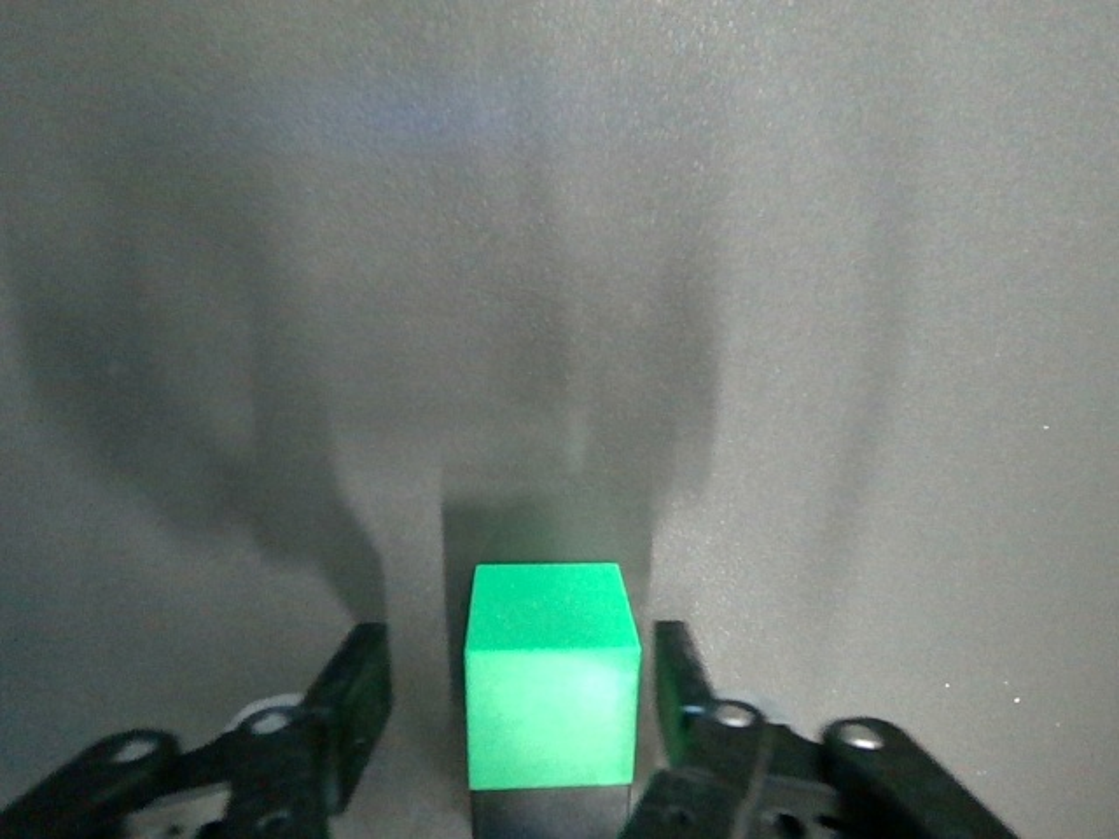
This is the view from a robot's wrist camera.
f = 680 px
Operator: With the gripper opened to 8 cm, will the green cube fit between the fingers? True or false?
Robot: true
Operator: Quick question, how long is the green cube?
Robot: 4.8 cm
